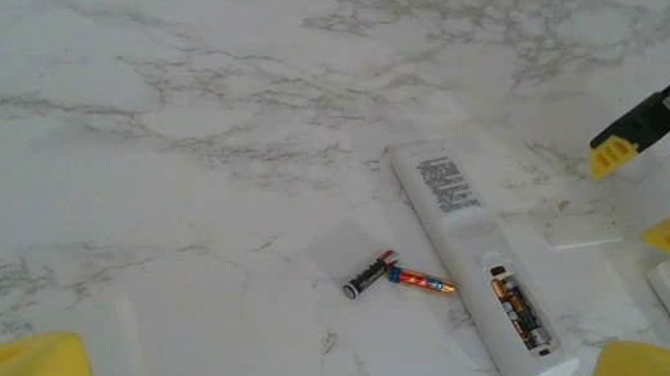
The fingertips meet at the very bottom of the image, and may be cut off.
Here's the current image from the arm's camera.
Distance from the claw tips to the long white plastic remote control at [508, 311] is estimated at 9.4 in.
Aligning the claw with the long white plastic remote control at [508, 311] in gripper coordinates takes 4.0 in right and 5.3 in down.
